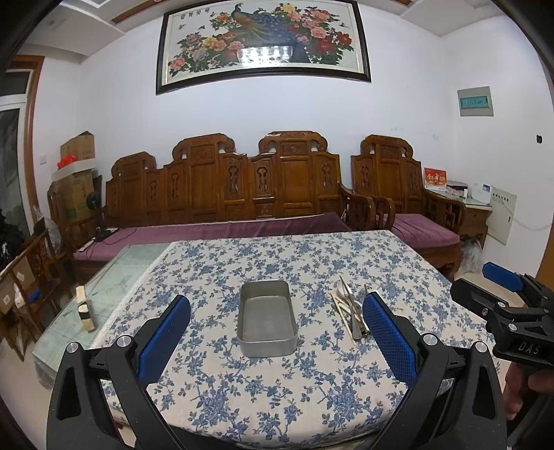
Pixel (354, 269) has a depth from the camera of 0.68 m.
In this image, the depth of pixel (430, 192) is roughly 1.44 m.
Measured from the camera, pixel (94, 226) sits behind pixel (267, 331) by 0.90 m.
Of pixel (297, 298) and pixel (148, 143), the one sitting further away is pixel (148, 143).
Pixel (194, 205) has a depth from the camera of 1.56 m.
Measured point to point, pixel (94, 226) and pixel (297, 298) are 1.85 m apart.
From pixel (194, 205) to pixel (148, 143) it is 0.74 m.
